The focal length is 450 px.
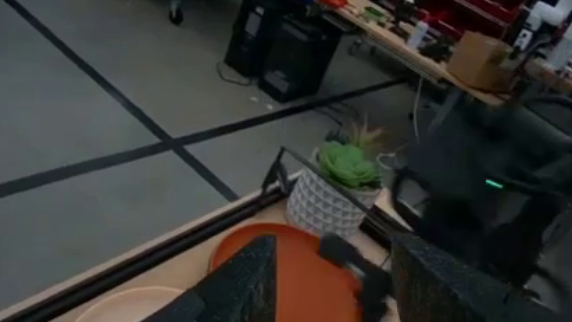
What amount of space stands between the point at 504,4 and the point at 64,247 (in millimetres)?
4034

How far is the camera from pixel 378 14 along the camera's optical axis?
128.10 inches

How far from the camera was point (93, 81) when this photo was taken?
267.5 cm

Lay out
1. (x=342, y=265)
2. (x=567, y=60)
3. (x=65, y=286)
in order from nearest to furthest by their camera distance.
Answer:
(x=342, y=265) < (x=65, y=286) < (x=567, y=60)

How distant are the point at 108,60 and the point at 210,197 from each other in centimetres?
135.5

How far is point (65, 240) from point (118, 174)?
0.480m

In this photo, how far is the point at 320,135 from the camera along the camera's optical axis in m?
3.161

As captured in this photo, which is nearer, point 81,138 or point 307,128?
point 81,138

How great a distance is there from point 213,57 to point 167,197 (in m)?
1.754

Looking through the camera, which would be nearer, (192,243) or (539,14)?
(192,243)

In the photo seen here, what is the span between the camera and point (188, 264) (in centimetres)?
58.5

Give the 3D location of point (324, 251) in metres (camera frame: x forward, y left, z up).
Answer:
(0.374, -0.032, -0.077)

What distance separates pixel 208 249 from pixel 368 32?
2.551m

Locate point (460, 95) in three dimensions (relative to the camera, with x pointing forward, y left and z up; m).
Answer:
(2.949, -1.153, 0.434)

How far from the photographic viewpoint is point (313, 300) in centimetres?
55.0

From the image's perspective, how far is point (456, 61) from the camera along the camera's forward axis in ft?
8.716

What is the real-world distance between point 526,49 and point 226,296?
2.758 meters

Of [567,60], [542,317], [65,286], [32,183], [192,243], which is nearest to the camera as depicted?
[542,317]

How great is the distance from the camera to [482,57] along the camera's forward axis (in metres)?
2.498

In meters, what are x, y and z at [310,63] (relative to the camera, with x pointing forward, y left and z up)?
(3.260, -0.177, 0.701)

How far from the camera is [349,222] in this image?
29.26 inches

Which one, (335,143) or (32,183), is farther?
(32,183)

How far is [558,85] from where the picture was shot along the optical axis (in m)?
2.274
